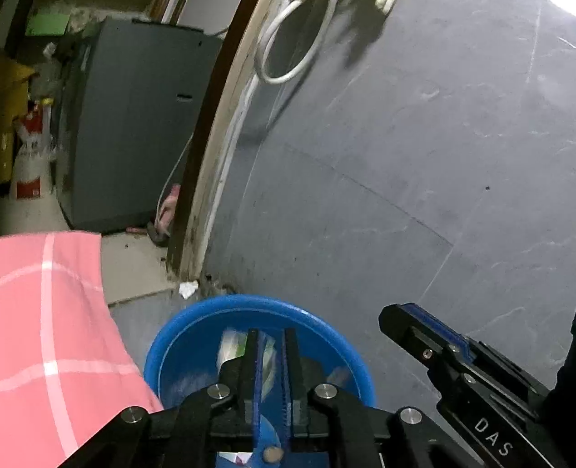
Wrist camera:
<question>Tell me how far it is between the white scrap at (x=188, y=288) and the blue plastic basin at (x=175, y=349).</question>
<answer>Close to 65.4 cm.</answer>
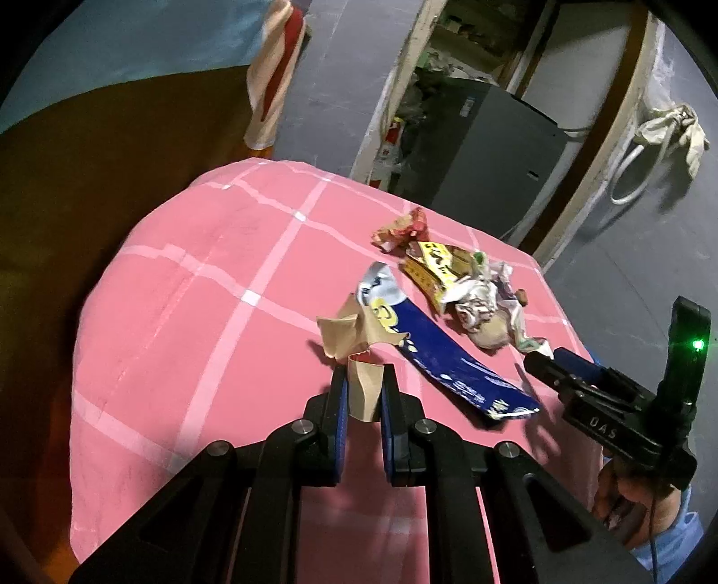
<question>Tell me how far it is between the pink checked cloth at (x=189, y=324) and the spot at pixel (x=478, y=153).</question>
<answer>Close to 112.9 cm.</answer>
